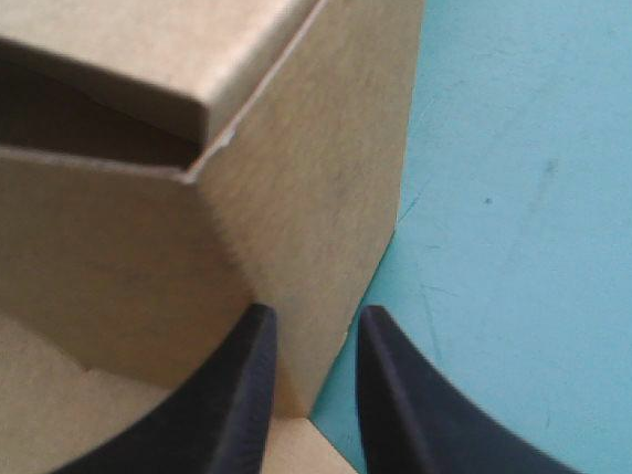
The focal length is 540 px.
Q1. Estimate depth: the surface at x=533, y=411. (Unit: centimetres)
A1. 24cm, roughly.

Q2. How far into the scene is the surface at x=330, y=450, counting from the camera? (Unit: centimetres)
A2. Looks like 24cm.

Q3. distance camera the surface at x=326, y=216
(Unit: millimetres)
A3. Somewhere near 147mm.

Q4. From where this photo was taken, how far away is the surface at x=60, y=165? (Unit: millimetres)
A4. About 89mm from the camera.

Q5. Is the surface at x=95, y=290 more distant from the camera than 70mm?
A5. Yes.

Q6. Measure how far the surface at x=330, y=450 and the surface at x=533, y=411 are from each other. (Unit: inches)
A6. About 3in.

